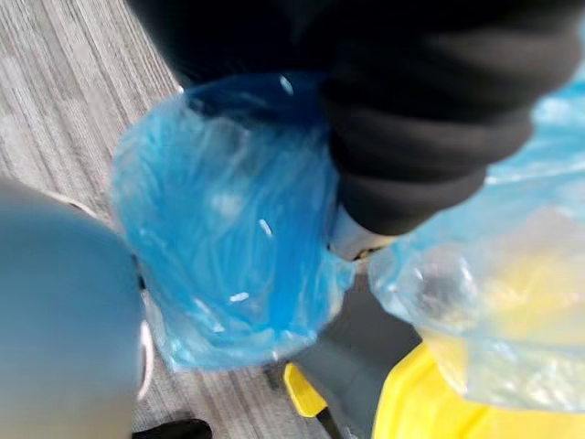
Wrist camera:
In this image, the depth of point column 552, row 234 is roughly 5.2 in.
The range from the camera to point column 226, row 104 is 2.9 in.
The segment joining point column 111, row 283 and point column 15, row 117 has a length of 25.3 in.
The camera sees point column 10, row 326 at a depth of 1.8 in.
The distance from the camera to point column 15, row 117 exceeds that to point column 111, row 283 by 16.1 in.
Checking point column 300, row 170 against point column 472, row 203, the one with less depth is point column 300, row 170.
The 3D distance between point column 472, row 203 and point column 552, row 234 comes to 1.4 in.
